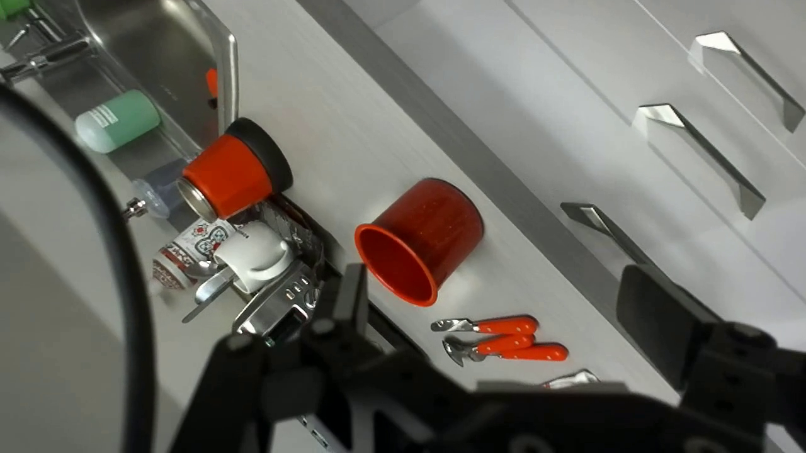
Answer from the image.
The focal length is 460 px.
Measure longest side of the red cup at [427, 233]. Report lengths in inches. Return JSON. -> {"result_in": 4.5}
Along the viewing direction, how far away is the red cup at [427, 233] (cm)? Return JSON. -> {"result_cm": 37.7}
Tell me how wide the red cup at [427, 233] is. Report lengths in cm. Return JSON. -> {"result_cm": 7.8}
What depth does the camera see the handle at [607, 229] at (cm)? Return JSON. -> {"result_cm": 43.5}
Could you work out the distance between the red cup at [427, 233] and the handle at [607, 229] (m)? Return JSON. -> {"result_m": 0.182}
